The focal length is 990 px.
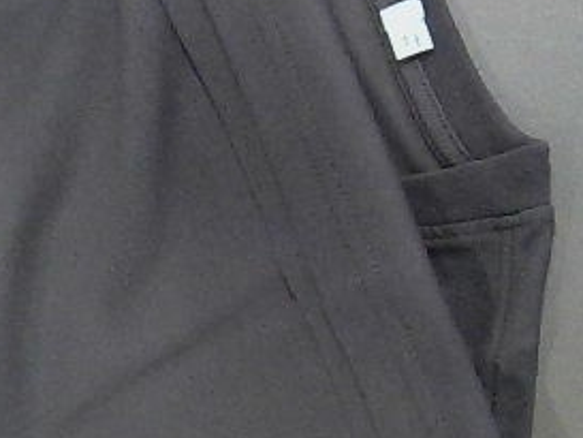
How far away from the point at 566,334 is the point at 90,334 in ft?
0.513

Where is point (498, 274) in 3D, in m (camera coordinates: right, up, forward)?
(0.061, -0.016, 0.291)

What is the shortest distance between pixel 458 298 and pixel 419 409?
3.6cm

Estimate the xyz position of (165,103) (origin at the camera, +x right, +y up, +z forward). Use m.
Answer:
(-0.043, 0.039, 0.339)

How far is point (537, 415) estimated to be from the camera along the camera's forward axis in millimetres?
280

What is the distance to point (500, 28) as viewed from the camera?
308mm

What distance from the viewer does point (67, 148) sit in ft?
1.140

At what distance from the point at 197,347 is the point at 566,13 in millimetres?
155

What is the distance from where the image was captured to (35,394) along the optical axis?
0.337 metres

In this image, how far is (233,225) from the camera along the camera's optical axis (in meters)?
0.325

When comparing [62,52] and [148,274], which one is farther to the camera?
[62,52]

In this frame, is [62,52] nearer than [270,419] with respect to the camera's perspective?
No

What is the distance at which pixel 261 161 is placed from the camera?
320mm

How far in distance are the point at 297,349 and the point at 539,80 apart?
111 mm

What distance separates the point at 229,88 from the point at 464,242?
0.307 ft

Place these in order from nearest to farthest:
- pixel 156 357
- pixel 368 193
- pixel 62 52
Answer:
pixel 368 193 → pixel 156 357 → pixel 62 52

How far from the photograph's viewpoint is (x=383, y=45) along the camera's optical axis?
0.317 metres

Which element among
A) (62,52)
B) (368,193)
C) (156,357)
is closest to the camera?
(368,193)

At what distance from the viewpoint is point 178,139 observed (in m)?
0.336

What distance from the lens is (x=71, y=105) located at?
1.151 feet

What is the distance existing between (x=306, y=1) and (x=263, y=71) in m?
0.026

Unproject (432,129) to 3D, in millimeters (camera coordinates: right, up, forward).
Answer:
(43, 28, 307)

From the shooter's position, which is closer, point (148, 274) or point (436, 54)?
point (436, 54)
